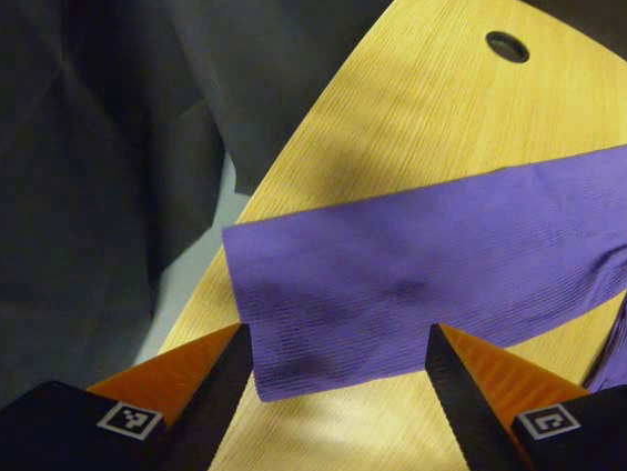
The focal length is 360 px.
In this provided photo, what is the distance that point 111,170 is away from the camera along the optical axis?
525mm

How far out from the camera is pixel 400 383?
0.711ft

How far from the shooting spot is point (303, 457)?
7.96 inches

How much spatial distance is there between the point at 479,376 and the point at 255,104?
27.10 inches

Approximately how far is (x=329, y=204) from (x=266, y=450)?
0.206 m

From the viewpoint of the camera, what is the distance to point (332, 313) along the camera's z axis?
9.03 inches

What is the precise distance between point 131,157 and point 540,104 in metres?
0.646

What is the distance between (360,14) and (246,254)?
0.488 meters

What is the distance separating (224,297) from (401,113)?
21.5 centimetres

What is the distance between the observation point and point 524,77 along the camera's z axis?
11.52 inches

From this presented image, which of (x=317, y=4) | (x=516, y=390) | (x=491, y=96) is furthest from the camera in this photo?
(x=317, y=4)

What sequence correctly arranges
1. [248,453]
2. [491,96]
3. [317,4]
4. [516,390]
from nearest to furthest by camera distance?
[516,390], [248,453], [491,96], [317,4]

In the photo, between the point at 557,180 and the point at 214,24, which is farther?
the point at 214,24

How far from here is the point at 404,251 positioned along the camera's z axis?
243 mm

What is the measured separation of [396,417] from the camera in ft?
0.691

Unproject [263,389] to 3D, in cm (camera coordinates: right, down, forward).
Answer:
(-3.3, 11.5, 21.1)

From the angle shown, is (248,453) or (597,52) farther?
(597,52)

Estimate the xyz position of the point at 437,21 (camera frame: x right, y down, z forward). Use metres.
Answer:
(0.136, -0.265, 0.308)

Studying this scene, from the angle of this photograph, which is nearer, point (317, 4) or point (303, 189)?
point (303, 189)

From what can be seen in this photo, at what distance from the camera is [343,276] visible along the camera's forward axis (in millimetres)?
237

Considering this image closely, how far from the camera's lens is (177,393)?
3.70 inches

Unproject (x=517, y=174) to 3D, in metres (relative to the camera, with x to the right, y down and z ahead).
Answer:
(0.172, -0.054, 0.260)

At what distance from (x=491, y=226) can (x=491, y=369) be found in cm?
17.5
